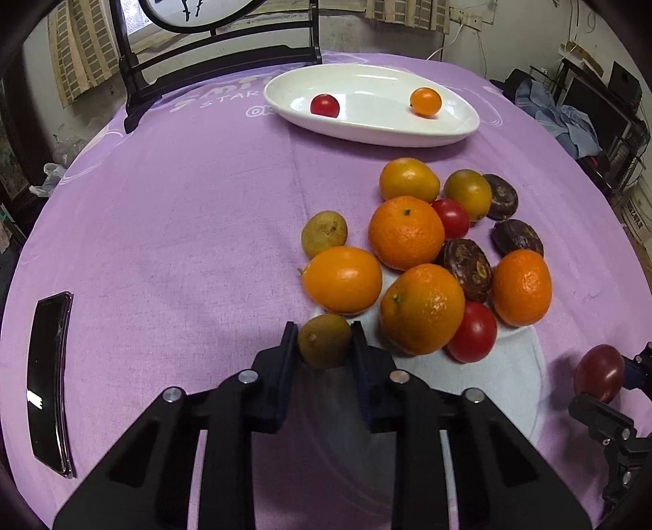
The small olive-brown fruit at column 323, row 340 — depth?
10.5 cm.
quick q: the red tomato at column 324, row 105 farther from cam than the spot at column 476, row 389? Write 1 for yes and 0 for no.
1
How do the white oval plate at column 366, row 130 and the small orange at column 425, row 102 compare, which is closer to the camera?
The white oval plate.
